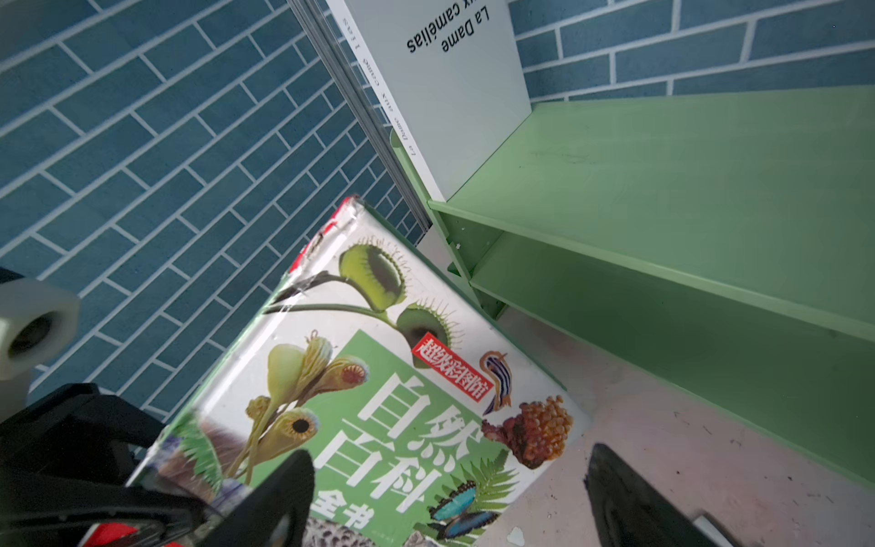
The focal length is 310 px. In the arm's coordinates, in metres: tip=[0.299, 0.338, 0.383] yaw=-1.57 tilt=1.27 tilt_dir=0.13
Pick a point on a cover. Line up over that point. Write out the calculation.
Cover: at (369, 371)
Spot straight below the gripper: (517, 518)
Error right in the picture ≈ -0.046 m
Error up in the picture ≈ 0.048 m
Picture right, in the arm's axes = (cos(yaw), sin(yaw)) = (cos(-1.57), sin(-1.57)) = (0.001, -1.000)
Picture up, in the arm's axes = (-sin(yaw), cos(yaw)) = (1.000, 0.001)
Move = error right × picture right + error up × picture up = -0.046 × (0.001, -1.000) + 0.048 × (1.000, 0.001) = (0.048, 0.046) m
New position = tip + move = (0.299, 0.338) + (0.048, 0.046) = (0.347, 0.384) m
Distance to move = √(0.048² + 0.046²) = 0.066 m
Lined up before moving (within 0.02 m)? 0.066 ≥ 0.02, so no
